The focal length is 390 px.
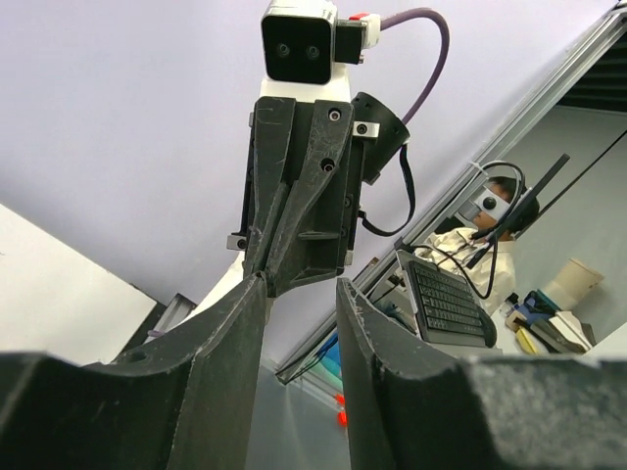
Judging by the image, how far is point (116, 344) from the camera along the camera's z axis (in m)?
0.644

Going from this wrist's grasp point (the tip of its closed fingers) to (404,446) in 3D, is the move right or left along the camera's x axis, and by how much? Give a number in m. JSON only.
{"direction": "right", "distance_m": 0.018}

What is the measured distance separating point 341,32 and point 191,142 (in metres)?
0.543

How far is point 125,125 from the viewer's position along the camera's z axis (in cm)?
69.4

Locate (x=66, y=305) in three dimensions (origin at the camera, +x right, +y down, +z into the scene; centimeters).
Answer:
(-40.9, 10.9, 63.6)

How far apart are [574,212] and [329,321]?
326.3 centimetres

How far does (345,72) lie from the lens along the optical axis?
0.793ft

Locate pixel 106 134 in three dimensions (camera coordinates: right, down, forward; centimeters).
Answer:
(-37.6, -19.2, 70.0)

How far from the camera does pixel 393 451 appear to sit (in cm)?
5.8

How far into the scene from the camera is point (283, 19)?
0.684 feet

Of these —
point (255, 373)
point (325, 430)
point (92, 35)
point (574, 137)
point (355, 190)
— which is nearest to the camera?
point (255, 373)

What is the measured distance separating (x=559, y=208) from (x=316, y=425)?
11.135ft

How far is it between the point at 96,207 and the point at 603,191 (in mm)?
3719

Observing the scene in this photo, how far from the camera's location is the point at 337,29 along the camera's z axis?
0.721ft

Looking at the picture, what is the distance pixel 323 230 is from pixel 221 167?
54.6 centimetres

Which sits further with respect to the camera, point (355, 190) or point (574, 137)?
point (574, 137)

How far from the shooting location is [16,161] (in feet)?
2.354

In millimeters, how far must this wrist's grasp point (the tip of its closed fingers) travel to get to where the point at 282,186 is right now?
64

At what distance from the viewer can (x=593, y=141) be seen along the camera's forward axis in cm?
344.7

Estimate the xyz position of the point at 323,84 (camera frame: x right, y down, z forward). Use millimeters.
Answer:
(8, -96, 238)

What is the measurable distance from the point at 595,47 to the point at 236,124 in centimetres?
60.4

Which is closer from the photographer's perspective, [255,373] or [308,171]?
[255,373]

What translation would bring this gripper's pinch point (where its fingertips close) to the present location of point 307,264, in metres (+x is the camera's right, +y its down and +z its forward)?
(0.003, -0.003, 0.066)

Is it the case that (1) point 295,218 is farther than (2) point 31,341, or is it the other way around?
(2) point 31,341

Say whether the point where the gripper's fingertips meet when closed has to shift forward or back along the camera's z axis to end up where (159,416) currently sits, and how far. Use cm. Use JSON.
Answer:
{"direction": "back", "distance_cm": 9.5}

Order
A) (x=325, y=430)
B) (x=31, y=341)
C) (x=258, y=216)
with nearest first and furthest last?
(x=258, y=216) → (x=31, y=341) → (x=325, y=430)

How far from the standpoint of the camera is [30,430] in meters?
0.034
